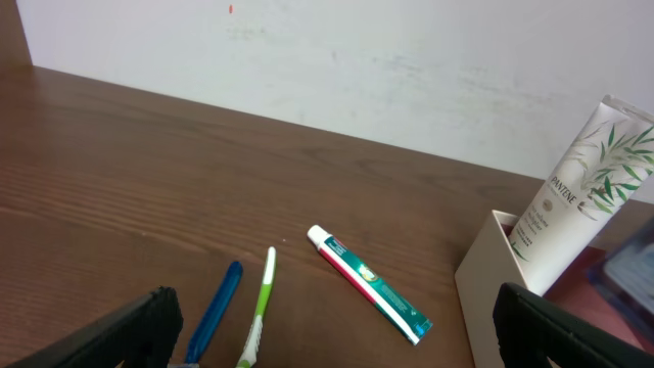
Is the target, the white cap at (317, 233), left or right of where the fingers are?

left

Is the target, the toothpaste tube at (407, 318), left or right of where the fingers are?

right

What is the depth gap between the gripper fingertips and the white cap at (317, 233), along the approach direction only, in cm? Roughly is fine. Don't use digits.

twenty-two centimetres

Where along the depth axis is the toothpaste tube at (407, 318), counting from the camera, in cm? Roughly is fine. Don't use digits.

twenty-nine centimetres

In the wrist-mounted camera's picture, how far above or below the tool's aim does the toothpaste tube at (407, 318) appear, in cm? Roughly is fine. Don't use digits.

sixteen centimetres down

